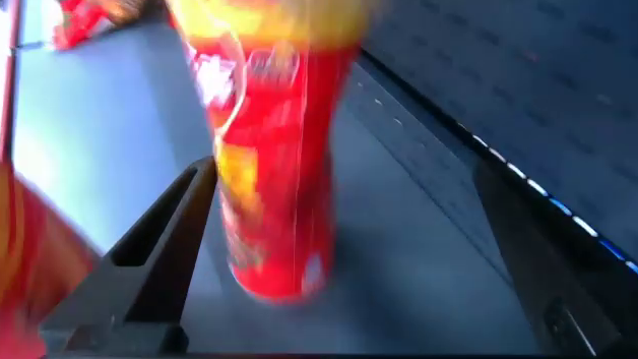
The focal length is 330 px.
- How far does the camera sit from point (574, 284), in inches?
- 3 in.
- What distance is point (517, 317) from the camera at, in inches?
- 8 in.
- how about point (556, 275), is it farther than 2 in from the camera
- Yes.
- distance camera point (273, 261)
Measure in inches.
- 6 in.
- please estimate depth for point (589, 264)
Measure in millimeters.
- 74 mm.
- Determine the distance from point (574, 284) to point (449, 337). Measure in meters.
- 0.15 m.
